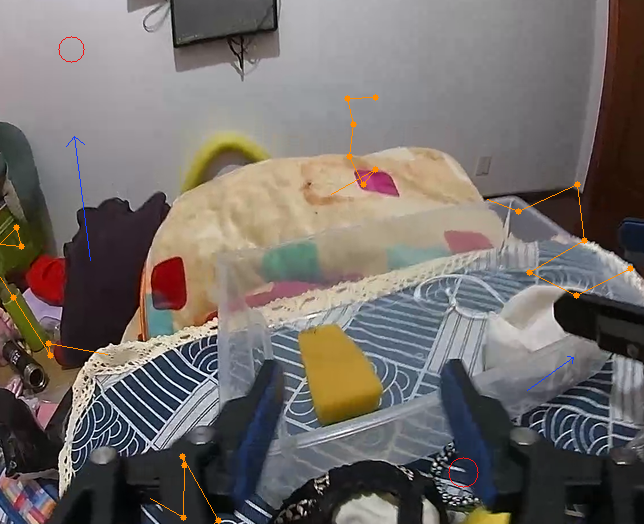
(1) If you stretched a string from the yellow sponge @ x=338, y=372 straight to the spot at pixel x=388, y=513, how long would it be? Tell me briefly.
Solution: It comes to 9.1 cm.
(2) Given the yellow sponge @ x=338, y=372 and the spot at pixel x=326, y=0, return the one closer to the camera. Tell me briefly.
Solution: The yellow sponge @ x=338, y=372, I think.
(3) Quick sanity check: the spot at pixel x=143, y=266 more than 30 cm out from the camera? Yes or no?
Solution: yes
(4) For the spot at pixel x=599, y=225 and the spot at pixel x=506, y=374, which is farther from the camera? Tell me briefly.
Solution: It's the spot at pixel x=599, y=225.
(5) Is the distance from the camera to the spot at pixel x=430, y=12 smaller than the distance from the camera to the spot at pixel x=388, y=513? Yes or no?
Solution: no
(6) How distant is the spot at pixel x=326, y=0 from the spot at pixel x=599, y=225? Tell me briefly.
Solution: Estimated: 194.3 cm.
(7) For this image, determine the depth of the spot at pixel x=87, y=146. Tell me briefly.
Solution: 118.8 cm.
